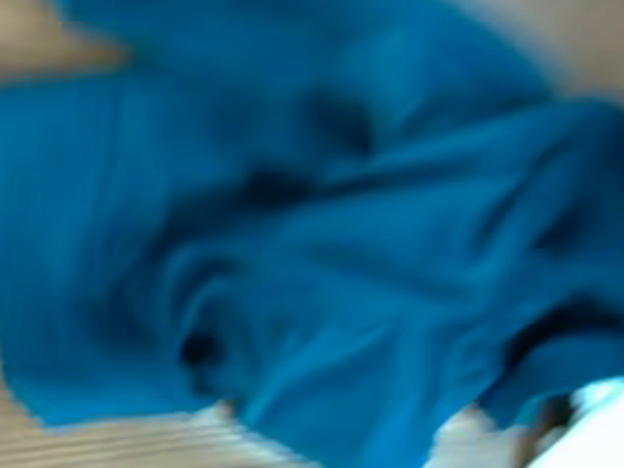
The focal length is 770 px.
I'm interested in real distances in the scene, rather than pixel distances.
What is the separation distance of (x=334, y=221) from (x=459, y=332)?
137 millimetres

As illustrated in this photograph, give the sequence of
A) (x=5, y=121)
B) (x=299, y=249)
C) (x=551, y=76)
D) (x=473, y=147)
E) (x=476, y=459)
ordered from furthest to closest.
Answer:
(x=476, y=459) > (x=551, y=76) > (x=473, y=147) > (x=299, y=249) > (x=5, y=121)

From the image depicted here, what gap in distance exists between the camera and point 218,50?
1.206 feet

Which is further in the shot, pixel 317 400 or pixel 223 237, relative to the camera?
pixel 317 400

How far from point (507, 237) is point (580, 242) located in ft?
0.155

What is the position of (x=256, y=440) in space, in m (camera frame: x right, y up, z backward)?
(-0.036, -0.133, -0.484)

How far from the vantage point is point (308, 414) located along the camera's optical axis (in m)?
0.464

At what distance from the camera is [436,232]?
46.1 centimetres

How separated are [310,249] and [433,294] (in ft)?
0.315

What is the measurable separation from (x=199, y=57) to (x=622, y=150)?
279 mm

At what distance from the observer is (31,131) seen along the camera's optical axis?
0.329 metres

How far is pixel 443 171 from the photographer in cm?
45.5

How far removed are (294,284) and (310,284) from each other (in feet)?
0.033

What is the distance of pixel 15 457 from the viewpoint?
38.2cm

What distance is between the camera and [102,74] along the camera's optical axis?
0.348 meters

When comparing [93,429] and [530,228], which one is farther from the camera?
[530,228]

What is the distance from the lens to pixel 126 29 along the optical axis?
1.125 ft

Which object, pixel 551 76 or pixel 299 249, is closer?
pixel 299 249

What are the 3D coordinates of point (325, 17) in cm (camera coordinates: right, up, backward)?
(0.5, 10.7, -39.6)

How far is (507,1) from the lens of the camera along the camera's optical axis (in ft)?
1.606

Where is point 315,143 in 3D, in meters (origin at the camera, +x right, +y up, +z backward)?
(0.000, 0.047, -0.411)

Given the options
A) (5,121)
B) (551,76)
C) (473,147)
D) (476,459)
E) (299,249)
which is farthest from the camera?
(476,459)

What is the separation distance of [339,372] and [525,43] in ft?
0.765
